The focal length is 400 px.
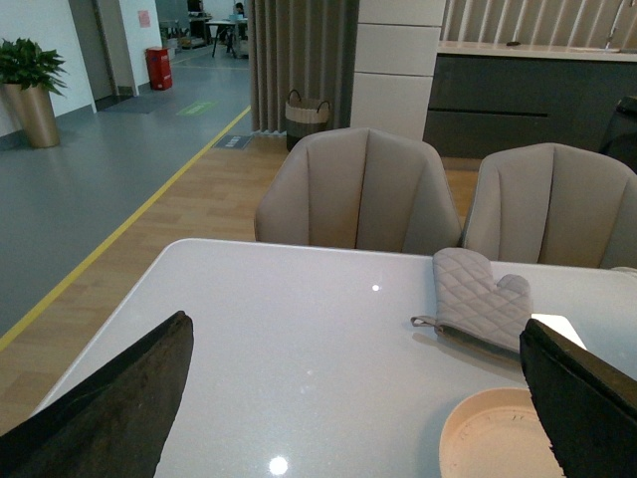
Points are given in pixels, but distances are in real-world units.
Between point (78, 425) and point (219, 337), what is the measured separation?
0.545 m

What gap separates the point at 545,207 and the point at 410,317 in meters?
0.492

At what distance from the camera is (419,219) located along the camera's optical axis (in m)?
0.907

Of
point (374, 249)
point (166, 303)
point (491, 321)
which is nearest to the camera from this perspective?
point (491, 321)

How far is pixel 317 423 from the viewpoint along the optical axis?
461 millimetres

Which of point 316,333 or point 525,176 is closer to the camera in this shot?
point 316,333

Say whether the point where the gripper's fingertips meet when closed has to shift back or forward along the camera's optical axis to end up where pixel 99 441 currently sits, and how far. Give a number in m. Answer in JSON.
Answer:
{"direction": "back", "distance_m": 0.037}

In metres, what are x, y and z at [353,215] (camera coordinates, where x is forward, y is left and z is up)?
(0.960, -0.086, 0.069)

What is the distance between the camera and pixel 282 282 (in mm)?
704

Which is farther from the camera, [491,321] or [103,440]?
[491,321]

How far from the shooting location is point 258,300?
2.170 feet

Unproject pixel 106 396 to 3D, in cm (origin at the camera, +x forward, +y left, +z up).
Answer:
(6.9, 3.7, -2.7)

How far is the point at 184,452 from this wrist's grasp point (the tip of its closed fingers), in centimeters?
41.6

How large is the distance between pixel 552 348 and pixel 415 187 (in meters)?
0.846

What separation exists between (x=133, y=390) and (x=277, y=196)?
2.709ft

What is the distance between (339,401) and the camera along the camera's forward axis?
1.600 ft

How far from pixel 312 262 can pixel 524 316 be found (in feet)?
1.217

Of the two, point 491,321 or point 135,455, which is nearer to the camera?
point 135,455

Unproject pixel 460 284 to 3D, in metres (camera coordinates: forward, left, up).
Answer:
(0.657, -0.236, -0.066)

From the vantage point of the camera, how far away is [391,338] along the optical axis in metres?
0.587

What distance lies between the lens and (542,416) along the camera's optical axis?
91 mm

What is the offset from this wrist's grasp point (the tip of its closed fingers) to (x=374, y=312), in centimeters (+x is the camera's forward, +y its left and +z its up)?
(53.4, -8.2, -8.7)

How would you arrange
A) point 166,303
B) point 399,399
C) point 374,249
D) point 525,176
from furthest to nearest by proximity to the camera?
point 374,249 > point 525,176 > point 166,303 > point 399,399

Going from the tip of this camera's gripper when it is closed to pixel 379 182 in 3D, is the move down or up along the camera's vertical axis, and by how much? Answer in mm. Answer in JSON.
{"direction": "up", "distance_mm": 163}

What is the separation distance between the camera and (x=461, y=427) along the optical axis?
17.38 inches

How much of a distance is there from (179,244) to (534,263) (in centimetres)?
79.9

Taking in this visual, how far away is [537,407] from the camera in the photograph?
9.3 cm
